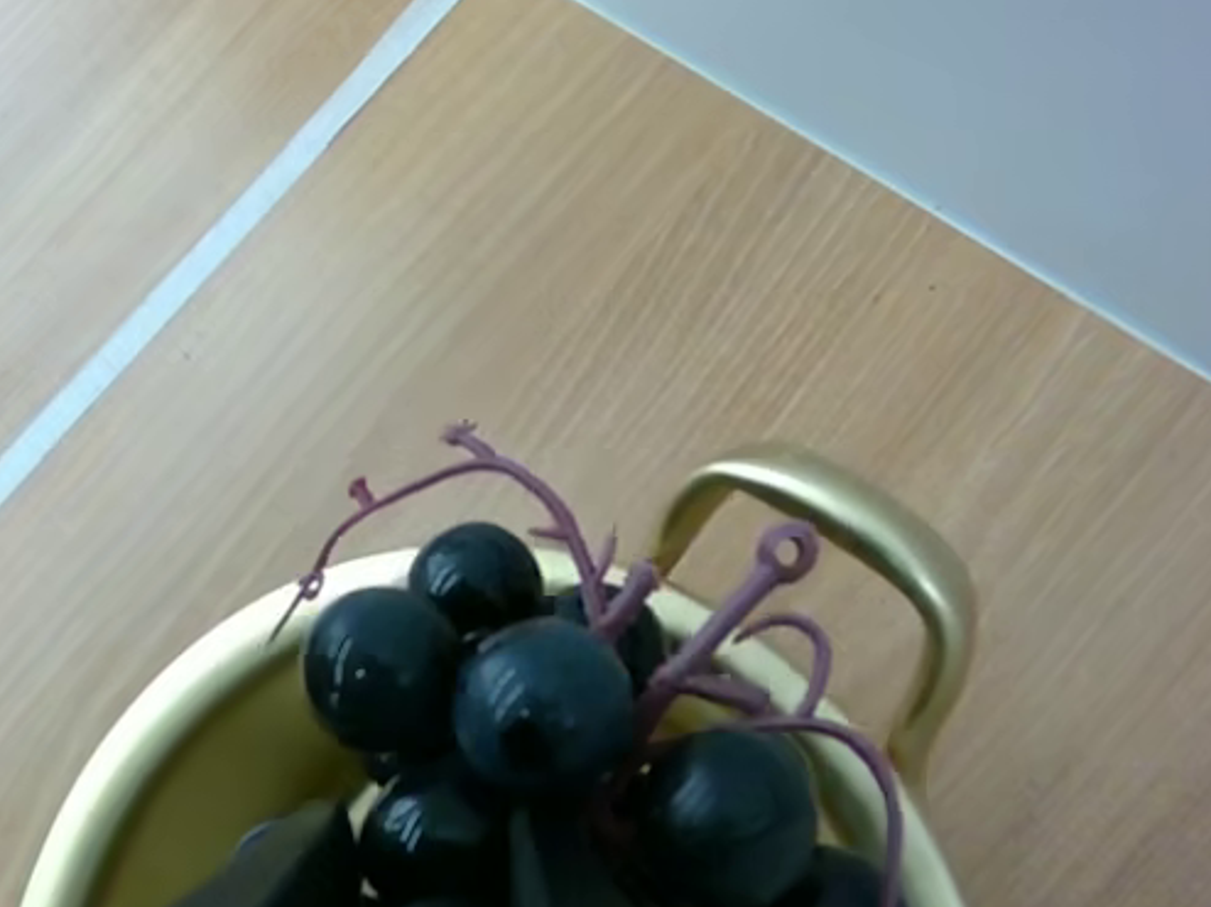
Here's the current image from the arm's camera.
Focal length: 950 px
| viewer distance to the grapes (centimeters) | 10.8 |
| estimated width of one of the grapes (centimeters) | 2.1 |
